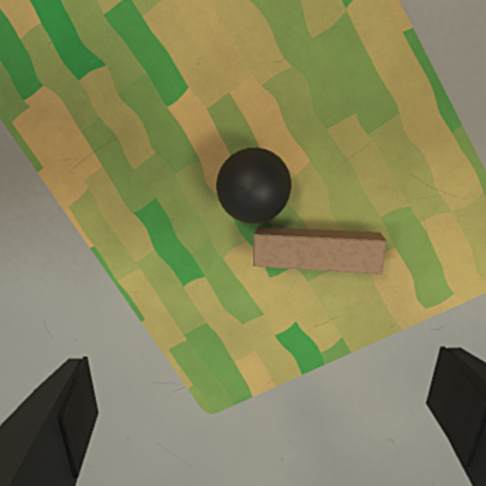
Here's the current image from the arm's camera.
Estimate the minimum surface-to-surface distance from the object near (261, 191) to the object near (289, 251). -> 0.006 metres
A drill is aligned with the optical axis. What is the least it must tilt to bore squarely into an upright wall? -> 74°
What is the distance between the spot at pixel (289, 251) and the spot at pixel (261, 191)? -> 0.044 metres
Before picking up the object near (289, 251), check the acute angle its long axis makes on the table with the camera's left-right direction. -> 1°
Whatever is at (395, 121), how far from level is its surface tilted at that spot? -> 0°
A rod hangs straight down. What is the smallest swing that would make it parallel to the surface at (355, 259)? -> 90°
